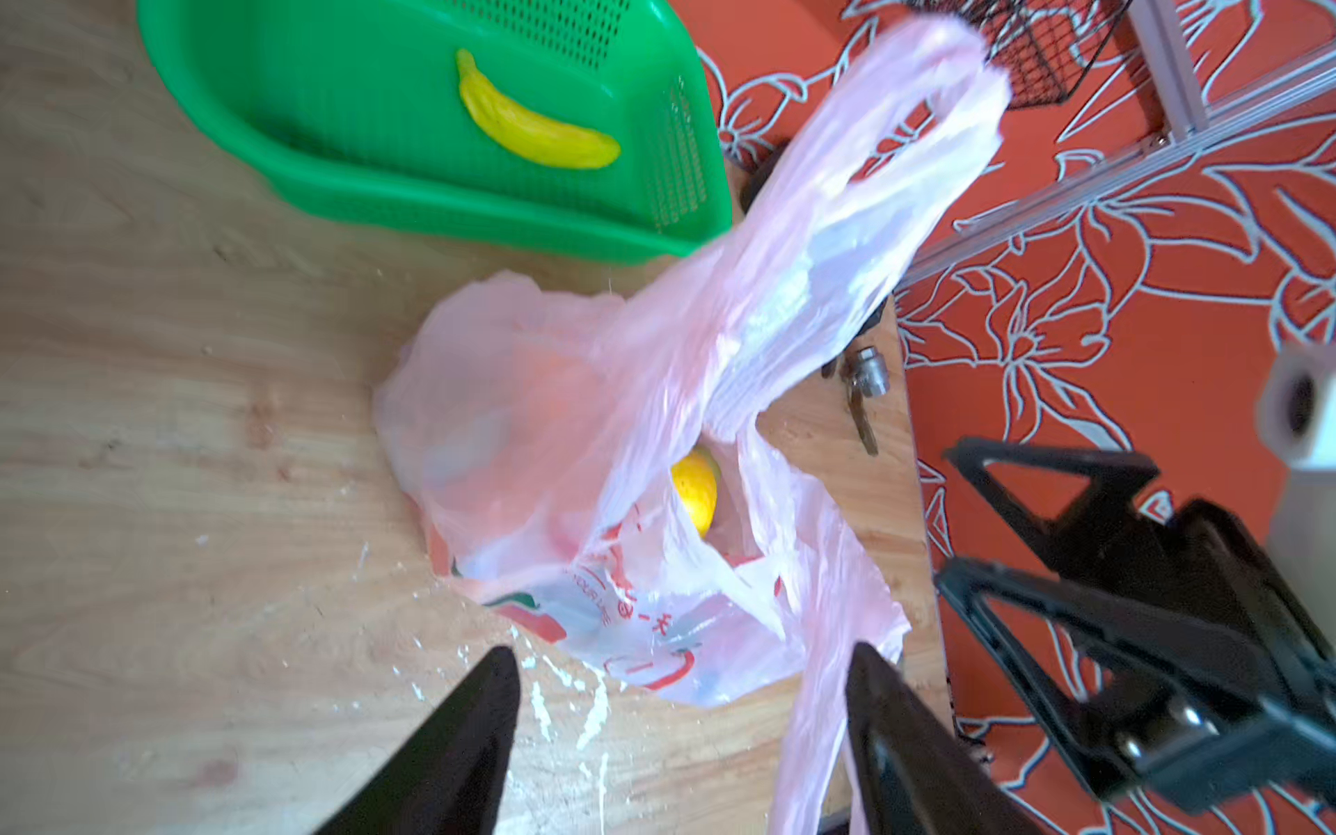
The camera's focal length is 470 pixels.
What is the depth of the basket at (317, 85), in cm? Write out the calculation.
True size ~ 37.0 cm
Edge pixels: (202, 130), (715, 130)
Size in the image = 715 - 202 = 513 px
Distance from the camera = focal length * true size / size in the image = 470 * 37.0 / 513 = 33.9 cm
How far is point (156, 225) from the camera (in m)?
0.269
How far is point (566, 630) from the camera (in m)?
0.245
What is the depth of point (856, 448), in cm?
65.3
